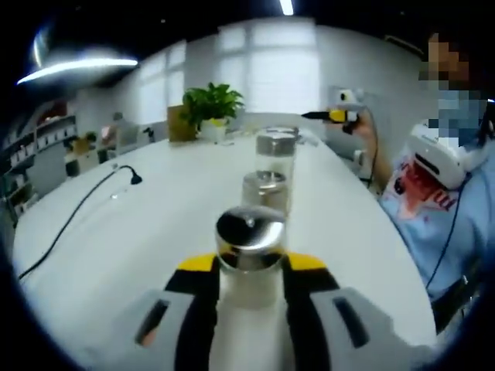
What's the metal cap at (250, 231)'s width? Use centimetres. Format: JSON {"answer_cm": 3.7}
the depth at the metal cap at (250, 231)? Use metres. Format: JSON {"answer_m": 0.087}
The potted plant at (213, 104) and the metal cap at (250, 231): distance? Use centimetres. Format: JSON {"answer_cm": 93.0}
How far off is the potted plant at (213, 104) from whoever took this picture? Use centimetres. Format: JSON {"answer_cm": 84.6}
